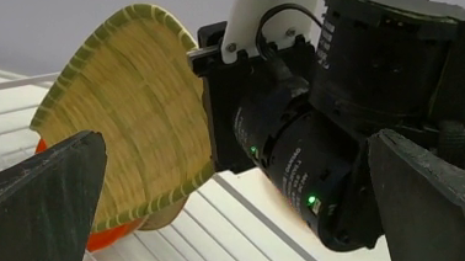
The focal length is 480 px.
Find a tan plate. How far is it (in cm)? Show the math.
Pixel: (127, 86)
Endpoints: (86, 40), (183, 202)
Size in the image = sqrt((183 - 86)**2 + (202 - 40)**2) = 189 px
Real size ~ 16.8 cm
Depth = focal length * real size / size in the image = 480 * 16.8 / 189 = 42.7 cm
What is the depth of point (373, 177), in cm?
14.9
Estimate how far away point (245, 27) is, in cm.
26.5
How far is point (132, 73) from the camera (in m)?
0.43
